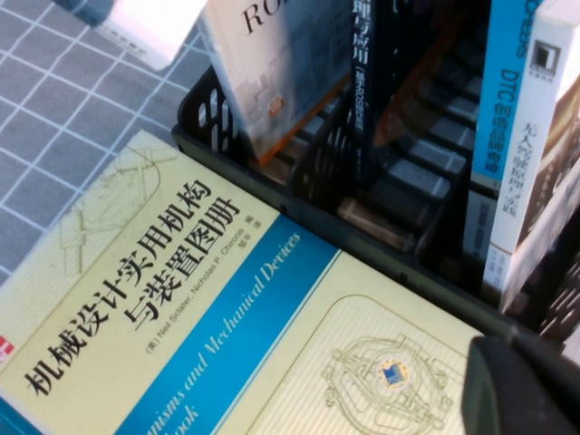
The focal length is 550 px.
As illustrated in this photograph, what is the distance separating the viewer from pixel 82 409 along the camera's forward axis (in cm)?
29.9

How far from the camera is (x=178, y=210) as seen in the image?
0.34 metres

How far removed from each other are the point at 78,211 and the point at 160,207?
0.172 feet

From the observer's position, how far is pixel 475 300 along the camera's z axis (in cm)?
28.6

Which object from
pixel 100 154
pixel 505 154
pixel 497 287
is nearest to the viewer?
pixel 505 154

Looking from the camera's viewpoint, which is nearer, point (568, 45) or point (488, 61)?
point (568, 45)

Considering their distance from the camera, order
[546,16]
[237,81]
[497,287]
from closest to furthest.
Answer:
[546,16], [497,287], [237,81]

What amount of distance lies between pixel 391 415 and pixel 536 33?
197mm

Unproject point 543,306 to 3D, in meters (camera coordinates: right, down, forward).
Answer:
(0.166, 0.050, 0.360)

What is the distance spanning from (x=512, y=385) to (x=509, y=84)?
0.488 feet

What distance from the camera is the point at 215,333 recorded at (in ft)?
1.02

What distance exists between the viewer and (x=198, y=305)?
31.7 cm

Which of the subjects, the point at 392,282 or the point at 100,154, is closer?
the point at 392,282

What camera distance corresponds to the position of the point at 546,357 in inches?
4.06

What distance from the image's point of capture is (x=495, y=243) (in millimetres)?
269

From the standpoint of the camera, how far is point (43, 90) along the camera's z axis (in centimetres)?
47.1

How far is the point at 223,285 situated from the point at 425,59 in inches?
7.22

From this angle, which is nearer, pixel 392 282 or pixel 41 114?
pixel 392 282

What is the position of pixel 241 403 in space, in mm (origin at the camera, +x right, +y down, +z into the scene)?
(-25, 93, 294)

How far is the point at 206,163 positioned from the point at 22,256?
17.2 cm

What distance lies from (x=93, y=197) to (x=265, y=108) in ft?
0.41

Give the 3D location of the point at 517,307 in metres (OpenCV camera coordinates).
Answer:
(0.149, 0.051, 0.360)

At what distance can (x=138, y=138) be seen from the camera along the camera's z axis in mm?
367
